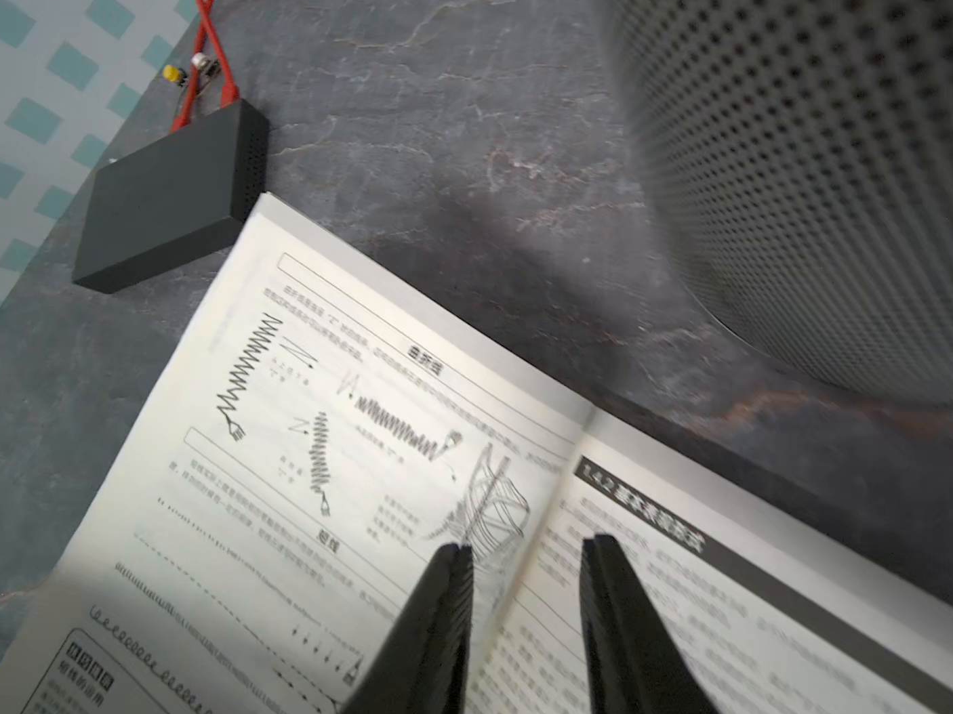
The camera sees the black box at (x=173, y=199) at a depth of 13 inches.
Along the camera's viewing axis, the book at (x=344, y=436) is 7 inches out.
